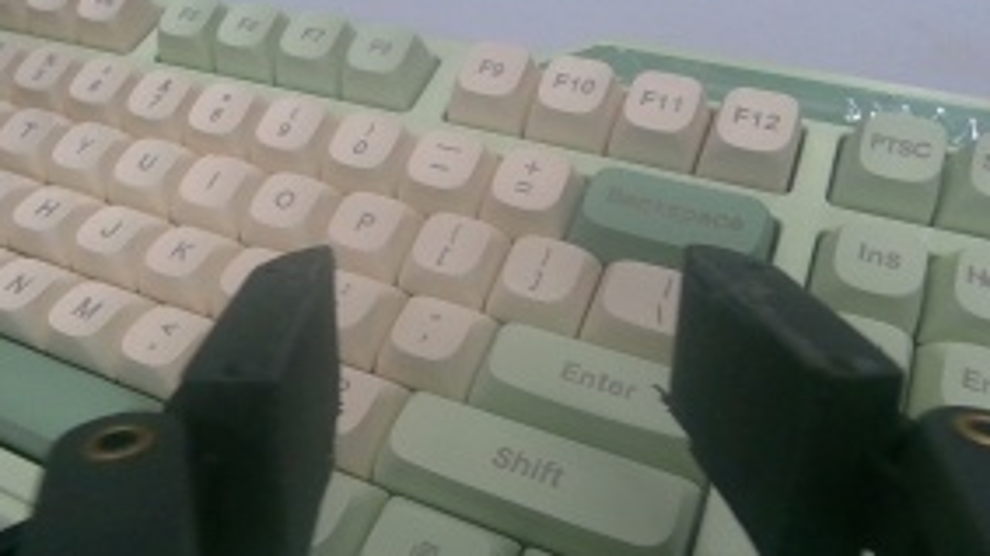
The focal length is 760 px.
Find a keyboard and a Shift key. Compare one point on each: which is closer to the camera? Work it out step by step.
Keyboard: at (29, 145), depth ~ 18.0 cm
Shift key: at (550, 491), depth ~ 11.7 cm
Compare the depths: 11.7 < 18.0
Closer to the camera: Shift key
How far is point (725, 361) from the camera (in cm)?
8.8
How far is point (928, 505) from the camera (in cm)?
6.6
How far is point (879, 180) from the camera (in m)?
0.141
